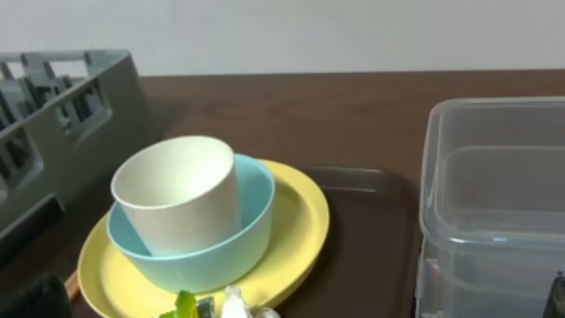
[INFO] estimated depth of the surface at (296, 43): 61.7 centimetres
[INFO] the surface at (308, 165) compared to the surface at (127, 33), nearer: the surface at (308, 165)
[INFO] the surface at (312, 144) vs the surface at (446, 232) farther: the surface at (312, 144)
